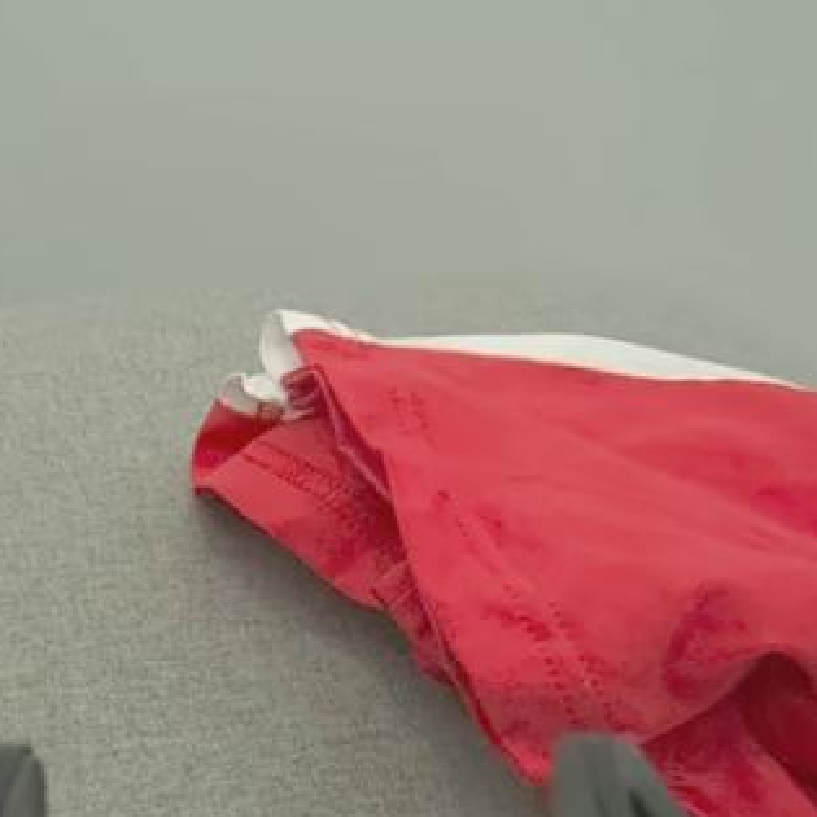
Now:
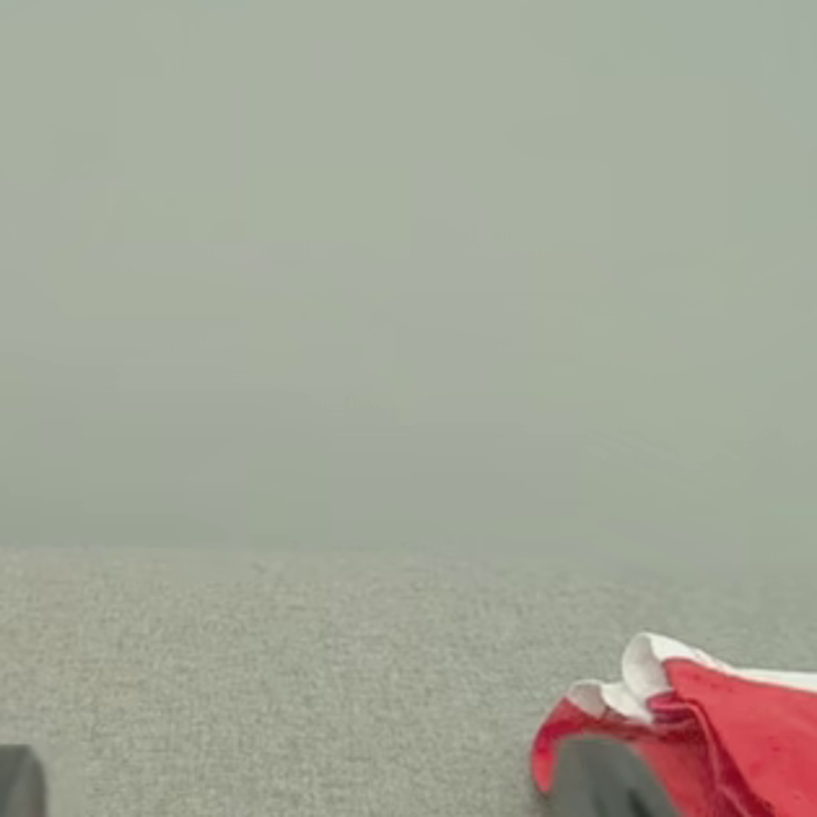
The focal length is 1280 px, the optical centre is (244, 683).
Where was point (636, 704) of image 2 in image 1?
[274, 386]
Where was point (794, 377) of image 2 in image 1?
[507, 86]
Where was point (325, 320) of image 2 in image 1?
[5, 69]
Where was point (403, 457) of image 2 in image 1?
[116, 216]
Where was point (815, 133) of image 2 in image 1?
out of view
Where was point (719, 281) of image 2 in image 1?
out of view
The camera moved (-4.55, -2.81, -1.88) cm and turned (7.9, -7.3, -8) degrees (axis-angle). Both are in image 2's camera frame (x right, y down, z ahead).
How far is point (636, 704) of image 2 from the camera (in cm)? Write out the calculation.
In image 1: (274, 386)
Lens distortion: small
Corrected for the turn = (274, 386) rotated by (-7.9, 7.3, 8) degrees = (465, 583)
Shift in x = 465 − 636 = -171 px
Pixels from centre = 465 − 244 = 221 px
Depth = (focal length × move right − pixels from centre × move ahead) ÷ shift = (1280 × (-4.55) − 221 × (-1.88)) ÷ (-171) = (-5824 − (-415.48)) ÷ (-171) = -5408.52 ÷ (-171) = 31.6 cm
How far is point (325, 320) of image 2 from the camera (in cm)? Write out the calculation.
In image 1: (5, 69)
Lens distortion: small
Corrected for the turn = (5, 69) rotated by (-7.9, 7.3, 8) degrees = (249, 265)
Shift in x = 249 − 325 = -76 px
Pixels from centre = 249 − 244 = 5 px
Depth = (focal length × move right − pixels from centre × move ahead) ÷ shift = (1280 × (-4.55) − 5 × (-1.88)) ÷ (-76) = (-5824 − (-9.4)) ÷ (-76) = -5814.6 ÷ (-76) = 76.5 cm
